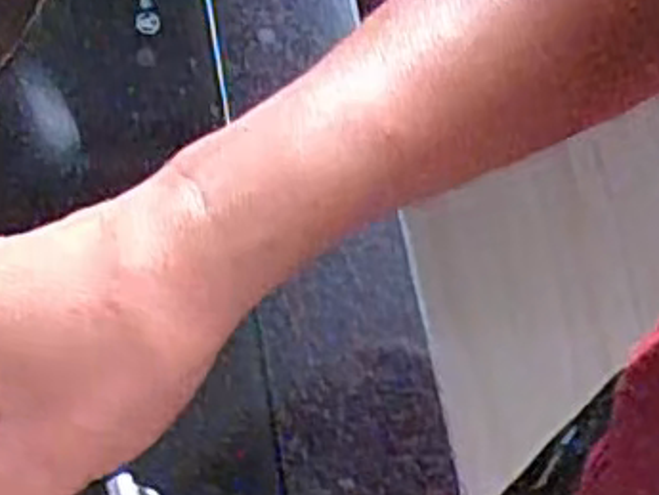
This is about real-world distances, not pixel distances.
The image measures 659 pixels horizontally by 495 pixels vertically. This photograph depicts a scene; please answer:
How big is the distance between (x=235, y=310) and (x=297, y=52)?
1.240ft

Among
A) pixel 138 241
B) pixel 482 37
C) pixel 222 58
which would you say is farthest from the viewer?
pixel 222 58

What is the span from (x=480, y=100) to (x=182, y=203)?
0.285 feet

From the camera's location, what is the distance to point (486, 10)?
303mm

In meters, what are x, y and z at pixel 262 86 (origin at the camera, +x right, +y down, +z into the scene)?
(-0.036, -0.088, 0.623)

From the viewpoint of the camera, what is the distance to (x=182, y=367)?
276 millimetres

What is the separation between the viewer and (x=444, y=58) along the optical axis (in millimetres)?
296

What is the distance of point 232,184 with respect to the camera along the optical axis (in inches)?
11.05

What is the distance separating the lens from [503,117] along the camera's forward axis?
0.319m

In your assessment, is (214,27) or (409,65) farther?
(214,27)

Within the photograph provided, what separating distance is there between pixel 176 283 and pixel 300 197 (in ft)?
0.123

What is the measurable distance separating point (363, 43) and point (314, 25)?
1.149 feet

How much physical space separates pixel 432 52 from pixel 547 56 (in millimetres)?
37

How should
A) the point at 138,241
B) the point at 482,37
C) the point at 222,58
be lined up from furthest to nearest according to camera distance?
the point at 222,58 → the point at 482,37 → the point at 138,241

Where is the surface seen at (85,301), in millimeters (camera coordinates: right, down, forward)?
(-57, 13, 265)

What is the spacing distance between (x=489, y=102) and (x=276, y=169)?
6.7 centimetres

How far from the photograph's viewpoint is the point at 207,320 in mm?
277

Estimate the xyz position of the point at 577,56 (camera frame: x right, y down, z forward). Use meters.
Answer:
(0.068, -0.053, 0.319)

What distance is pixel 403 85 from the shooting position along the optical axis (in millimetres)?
291

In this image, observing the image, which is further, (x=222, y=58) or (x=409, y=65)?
(x=222, y=58)

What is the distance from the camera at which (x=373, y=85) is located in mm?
292

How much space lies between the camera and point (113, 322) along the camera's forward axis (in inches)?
10.46

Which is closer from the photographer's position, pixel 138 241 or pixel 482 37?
pixel 138 241
